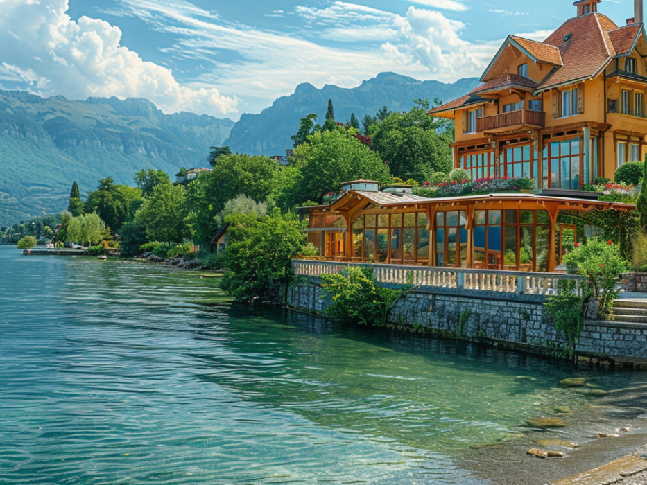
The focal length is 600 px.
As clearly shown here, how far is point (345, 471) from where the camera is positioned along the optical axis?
10056 millimetres

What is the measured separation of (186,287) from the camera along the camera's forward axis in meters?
47.6

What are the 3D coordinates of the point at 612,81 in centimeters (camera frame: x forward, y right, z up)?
(3612, 1729, 964)

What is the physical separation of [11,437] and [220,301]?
84.3 ft

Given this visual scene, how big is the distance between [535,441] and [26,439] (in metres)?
9.86

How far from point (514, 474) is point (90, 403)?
9.69 meters

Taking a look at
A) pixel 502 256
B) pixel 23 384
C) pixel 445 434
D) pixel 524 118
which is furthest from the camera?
pixel 524 118

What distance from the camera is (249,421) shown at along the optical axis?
41.9 feet

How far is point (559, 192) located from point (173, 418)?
2603 centimetres

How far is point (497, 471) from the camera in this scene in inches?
389

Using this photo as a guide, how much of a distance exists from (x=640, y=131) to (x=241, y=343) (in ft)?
96.9

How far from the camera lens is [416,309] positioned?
2458cm

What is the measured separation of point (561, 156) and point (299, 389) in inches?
1124

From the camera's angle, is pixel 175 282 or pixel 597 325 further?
pixel 175 282

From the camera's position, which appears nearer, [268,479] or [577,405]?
[268,479]

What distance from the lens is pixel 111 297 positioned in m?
39.7

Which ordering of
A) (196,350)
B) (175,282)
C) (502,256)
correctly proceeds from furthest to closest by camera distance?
(175,282) > (502,256) > (196,350)

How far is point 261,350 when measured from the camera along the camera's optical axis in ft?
69.6

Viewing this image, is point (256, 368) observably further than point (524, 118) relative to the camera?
No

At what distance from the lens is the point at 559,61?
3981 centimetres

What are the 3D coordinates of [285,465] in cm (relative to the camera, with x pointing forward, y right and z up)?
(1034, -66, -386)

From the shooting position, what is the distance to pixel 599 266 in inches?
721

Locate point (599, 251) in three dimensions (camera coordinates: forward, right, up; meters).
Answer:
(19.44, 8.88, -0.28)
